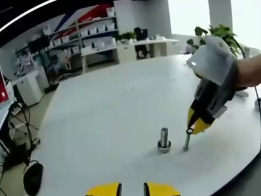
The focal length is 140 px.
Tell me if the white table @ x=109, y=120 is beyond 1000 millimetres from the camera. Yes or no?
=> No
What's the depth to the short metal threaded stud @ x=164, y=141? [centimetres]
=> 31.6 centimetres
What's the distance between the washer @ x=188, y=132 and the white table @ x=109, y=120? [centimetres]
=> 28.8 centimetres
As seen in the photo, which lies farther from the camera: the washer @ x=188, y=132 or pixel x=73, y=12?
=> Pixel x=73, y=12
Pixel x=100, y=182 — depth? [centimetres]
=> 27.1 centimetres
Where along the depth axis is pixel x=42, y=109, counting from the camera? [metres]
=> 2.509 metres
